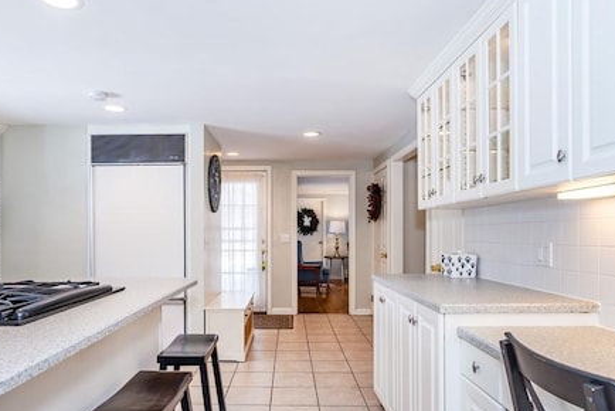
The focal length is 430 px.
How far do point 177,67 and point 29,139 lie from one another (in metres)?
2.31

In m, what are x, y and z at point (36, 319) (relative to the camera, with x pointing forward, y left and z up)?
(1.20, 0.81, -0.34)

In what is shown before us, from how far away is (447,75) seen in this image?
8.36ft

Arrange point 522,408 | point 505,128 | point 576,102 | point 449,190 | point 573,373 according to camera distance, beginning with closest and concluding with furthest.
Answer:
point 573,373, point 522,408, point 576,102, point 505,128, point 449,190

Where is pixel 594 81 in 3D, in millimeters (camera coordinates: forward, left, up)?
(1373, -841, 361)

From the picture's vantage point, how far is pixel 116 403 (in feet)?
4.58

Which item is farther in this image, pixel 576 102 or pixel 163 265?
pixel 163 265

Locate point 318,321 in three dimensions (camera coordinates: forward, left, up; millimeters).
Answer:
(5729, -130, -1557)

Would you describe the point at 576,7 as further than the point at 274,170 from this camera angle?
No

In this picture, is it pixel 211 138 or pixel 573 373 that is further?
pixel 211 138

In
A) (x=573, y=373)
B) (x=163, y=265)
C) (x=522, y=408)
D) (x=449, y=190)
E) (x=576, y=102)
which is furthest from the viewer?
(x=163, y=265)

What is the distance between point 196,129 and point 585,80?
3.24 m

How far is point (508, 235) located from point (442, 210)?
1013mm

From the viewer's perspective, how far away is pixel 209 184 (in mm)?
4224

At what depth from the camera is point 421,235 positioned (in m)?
5.24

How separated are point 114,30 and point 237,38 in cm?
61

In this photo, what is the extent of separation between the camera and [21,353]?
0.89 meters

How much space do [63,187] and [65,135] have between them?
1.65 ft

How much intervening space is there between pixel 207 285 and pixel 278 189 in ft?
7.54

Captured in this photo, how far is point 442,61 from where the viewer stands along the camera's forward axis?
2550 mm

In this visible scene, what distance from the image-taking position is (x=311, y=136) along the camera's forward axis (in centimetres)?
465

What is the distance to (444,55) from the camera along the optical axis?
8.22 feet

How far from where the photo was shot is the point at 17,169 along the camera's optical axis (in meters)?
3.96
